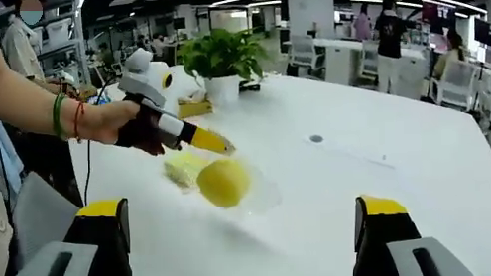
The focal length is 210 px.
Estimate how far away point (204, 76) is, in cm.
84.9
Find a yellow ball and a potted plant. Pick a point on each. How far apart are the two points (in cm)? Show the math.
Yellow ball: at (223, 181), depth ~ 28.3 cm
Potted plant: at (221, 72), depth ~ 81.7 cm
Gap in the image plane ~ 24.9 cm
Depth gap = 81.7 - 28.3 = 53.4 cm
Straight-line distance = sqrt(gap in the image plane**2 + depth gap**2) = sqrt(24.9**2 + 53.4**2) = 58.9 cm
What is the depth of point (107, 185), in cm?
44.3
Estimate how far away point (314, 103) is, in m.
0.844
